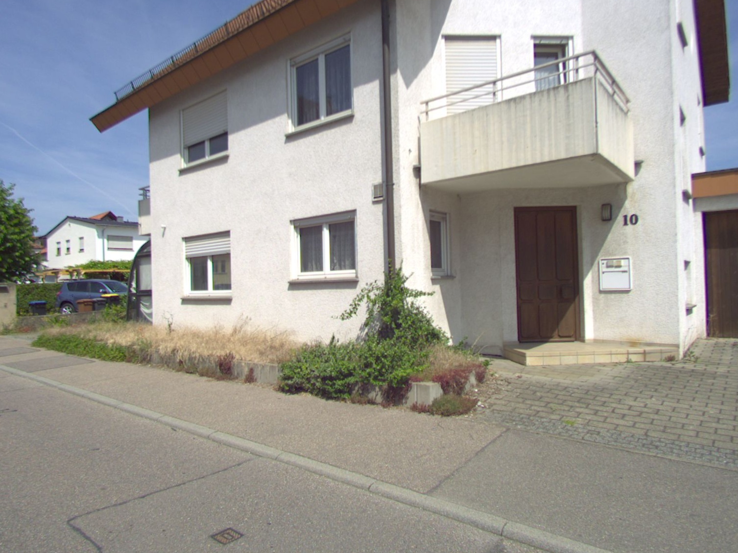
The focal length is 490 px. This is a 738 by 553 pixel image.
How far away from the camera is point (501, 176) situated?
721 cm

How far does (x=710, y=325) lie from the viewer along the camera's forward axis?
929cm

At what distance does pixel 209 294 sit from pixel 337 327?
3504mm

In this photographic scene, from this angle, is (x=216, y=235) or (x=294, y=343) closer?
(x=294, y=343)

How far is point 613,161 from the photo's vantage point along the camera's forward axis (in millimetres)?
6433

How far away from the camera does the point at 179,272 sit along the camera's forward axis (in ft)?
33.4

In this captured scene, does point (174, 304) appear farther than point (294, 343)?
Yes

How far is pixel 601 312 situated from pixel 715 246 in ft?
10.2

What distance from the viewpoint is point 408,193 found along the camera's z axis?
7.00 meters

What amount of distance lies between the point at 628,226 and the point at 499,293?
2.11 meters

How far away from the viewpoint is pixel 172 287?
34.0 feet

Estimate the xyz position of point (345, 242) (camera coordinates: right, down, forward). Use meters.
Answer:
(-0.39, -0.53, 7.90)

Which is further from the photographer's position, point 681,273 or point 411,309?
point 681,273

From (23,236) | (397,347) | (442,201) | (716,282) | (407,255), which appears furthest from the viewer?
(23,236)

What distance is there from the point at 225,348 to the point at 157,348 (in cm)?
149

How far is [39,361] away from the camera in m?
9.14

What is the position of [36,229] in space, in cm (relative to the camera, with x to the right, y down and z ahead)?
(-1851, -255, 2583)

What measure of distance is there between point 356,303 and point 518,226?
289 centimetres

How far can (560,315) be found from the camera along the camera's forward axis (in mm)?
8045

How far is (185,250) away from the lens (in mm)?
10155

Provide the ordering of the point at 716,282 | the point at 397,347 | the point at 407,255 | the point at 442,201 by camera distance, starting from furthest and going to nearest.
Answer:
the point at 716,282, the point at 442,201, the point at 407,255, the point at 397,347

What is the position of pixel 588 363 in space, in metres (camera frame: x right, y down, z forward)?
(3.02, 1.16, 7.01)

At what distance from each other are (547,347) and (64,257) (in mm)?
50319
